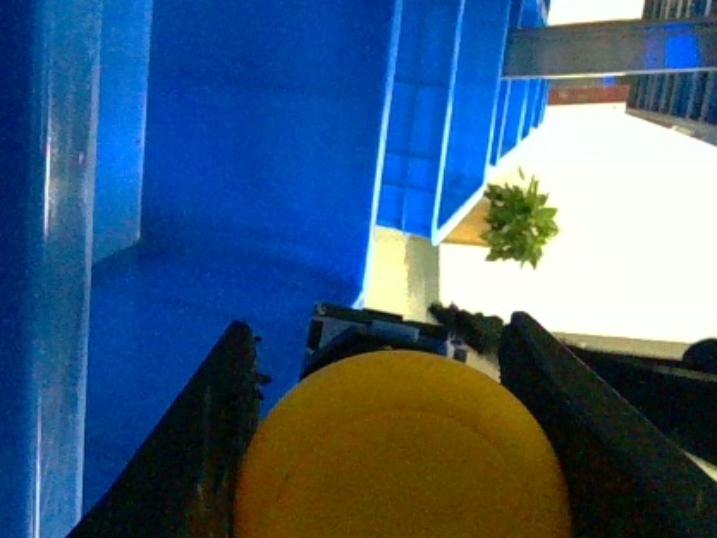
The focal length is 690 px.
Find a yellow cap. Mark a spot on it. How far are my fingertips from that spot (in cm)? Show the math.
Where the fingertips would meet: pixel (363, 333), depth ≈ 10.2 cm
Yellow cap: pixel (406, 478), depth ≈ 7.3 cm
Ahead = object depth - fingertip depth = 7.3 - 10.2 = -2.9 cm
Right of the fingertips ≈ 0.2 cm
Down from the fingertips ≈ 0.9 cm
Straight-line distance = √(ahead² + right² + down²) = √((-2.9)² + 0.2² + 0.9²) = 3.0 cm
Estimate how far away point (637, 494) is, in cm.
7.2
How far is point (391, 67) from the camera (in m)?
0.437
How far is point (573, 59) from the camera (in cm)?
99.8
